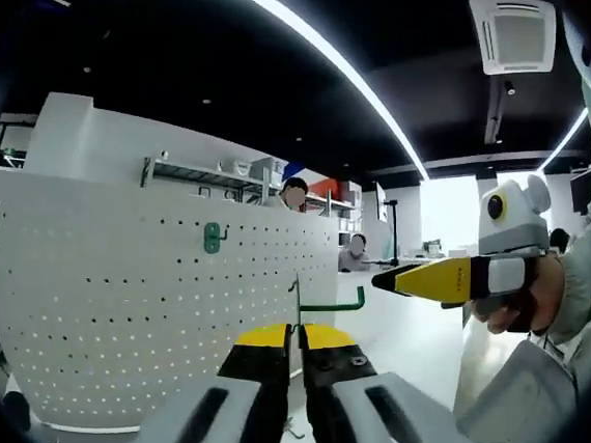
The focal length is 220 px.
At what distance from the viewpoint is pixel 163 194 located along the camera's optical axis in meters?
0.244

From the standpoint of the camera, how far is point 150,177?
5.697 ft

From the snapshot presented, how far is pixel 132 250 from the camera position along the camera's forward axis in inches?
8.29

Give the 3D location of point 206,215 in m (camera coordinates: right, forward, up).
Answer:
(-0.125, 0.293, 0.009)

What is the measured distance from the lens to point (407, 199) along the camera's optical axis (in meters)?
5.221

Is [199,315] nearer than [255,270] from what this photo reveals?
Yes

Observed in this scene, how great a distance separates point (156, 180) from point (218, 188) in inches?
38.35

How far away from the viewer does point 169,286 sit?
0.245 meters

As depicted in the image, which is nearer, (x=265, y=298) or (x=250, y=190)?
(x=265, y=298)

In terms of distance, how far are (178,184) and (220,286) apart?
2.694 m

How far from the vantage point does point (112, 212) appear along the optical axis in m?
0.192

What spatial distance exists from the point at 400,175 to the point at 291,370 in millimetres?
5707

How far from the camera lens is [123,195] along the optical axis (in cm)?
20.4

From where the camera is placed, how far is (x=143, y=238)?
8.78 inches

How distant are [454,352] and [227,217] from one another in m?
0.657

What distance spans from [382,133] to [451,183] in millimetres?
2914

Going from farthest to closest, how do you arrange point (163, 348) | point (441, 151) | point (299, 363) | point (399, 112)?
point (441, 151), point (399, 112), point (299, 363), point (163, 348)

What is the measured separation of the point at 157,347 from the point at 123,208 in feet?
0.613

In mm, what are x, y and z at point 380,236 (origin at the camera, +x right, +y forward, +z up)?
(2032, 5012, -350)

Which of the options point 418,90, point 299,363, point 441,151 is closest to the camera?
point 299,363

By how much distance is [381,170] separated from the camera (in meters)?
5.148

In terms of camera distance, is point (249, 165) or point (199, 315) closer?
point (199, 315)

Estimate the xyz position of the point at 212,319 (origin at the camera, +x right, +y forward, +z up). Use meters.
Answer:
(-0.124, 0.287, -0.145)
